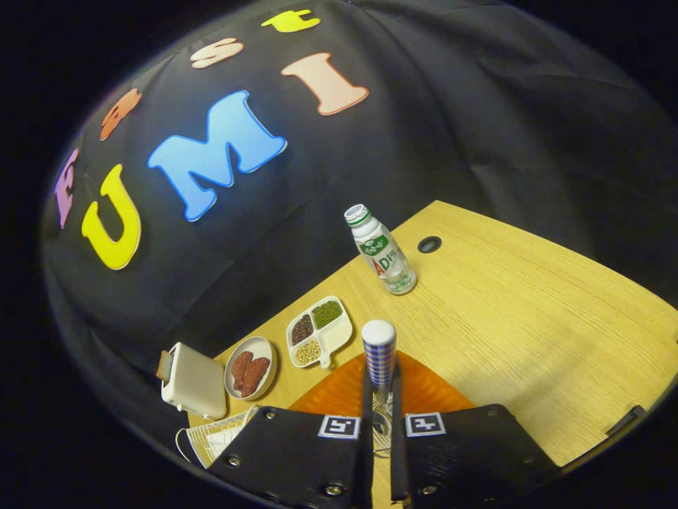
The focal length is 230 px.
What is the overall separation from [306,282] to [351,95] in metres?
0.680

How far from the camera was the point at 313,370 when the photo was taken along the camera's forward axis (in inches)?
15.19

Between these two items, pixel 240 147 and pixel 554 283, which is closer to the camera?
pixel 554 283

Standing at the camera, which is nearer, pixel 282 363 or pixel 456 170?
pixel 282 363

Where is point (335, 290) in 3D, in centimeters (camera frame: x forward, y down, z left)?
(57.0, 10.1, 1.1)

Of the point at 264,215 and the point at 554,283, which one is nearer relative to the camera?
the point at 554,283

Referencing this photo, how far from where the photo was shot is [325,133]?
58.5cm

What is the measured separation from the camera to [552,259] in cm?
26.8

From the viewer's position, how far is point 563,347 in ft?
0.533

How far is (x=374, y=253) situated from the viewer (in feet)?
1.192

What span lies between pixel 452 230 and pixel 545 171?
399mm

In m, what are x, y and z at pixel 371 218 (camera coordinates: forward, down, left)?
(0.354, -0.064, -0.049)

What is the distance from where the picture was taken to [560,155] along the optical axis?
35.6 cm

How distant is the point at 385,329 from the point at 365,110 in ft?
2.366

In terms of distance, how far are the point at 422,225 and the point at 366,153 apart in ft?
0.985

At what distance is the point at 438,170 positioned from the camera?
69.3cm

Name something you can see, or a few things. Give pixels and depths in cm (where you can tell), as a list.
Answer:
- spoon (378, 353): 8.2 cm
- white wire dish rack (212, 438)
- white divided dish (319, 331): 43.8 cm
- orange plate (419, 392)
- cream toaster (193, 380)
- upright clear plastic bottle (381, 251)

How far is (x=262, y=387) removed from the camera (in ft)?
1.261
